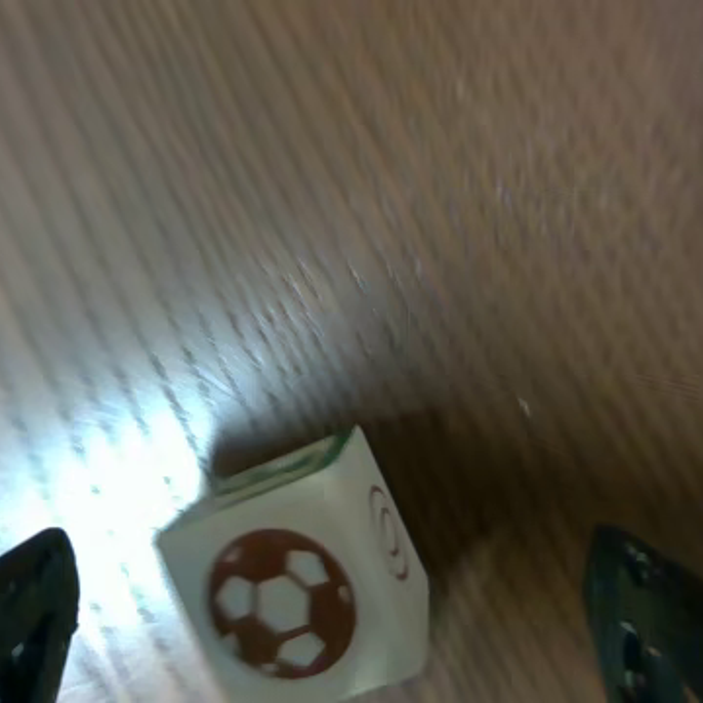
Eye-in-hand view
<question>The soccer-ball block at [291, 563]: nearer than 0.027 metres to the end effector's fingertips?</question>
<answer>Yes</answer>
